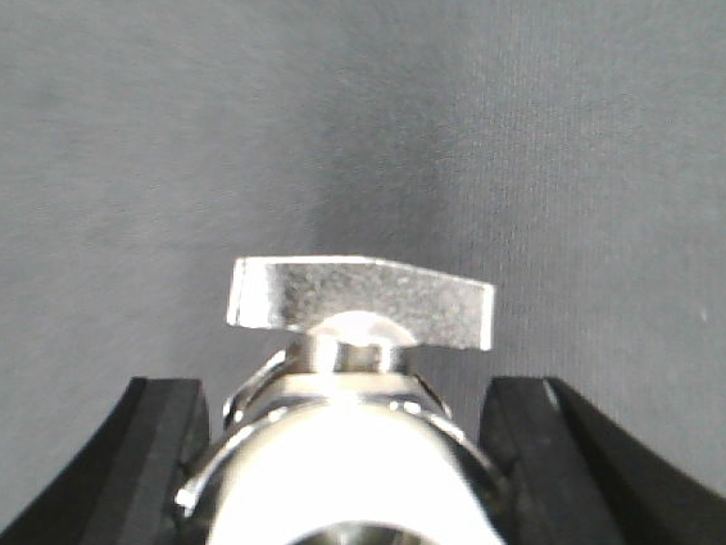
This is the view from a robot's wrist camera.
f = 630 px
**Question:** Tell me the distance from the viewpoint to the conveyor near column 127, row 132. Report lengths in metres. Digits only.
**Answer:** 0.271

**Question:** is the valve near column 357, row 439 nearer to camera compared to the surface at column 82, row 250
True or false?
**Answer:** True.

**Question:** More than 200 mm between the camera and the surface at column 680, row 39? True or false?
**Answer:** True.

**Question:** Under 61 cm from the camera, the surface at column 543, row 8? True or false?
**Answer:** True.

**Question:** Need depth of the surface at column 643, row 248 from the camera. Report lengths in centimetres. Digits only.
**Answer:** 26.6

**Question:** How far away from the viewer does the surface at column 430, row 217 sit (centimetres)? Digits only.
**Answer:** 26.9

